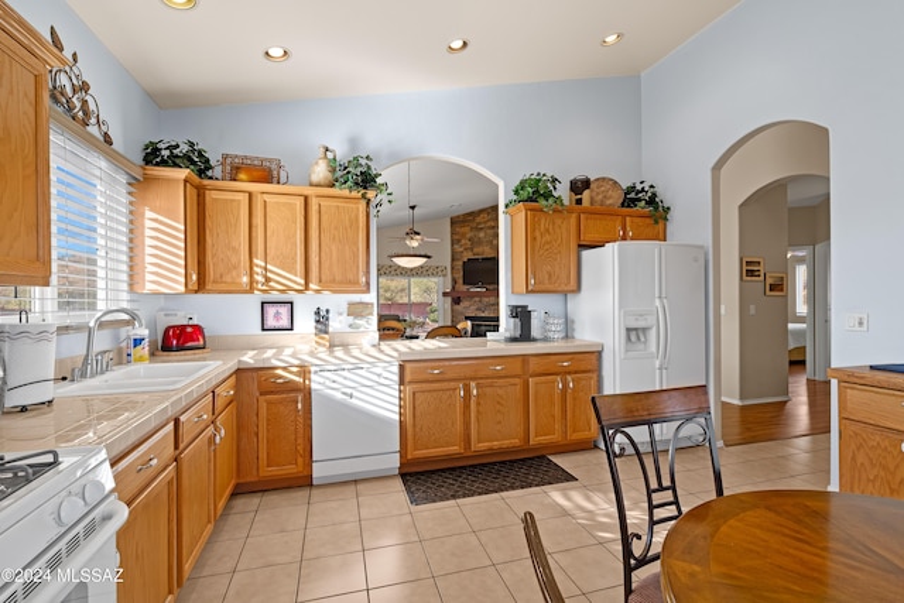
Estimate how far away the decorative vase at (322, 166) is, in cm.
352.1
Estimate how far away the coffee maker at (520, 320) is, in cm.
393.0
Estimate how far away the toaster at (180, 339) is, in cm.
323.0
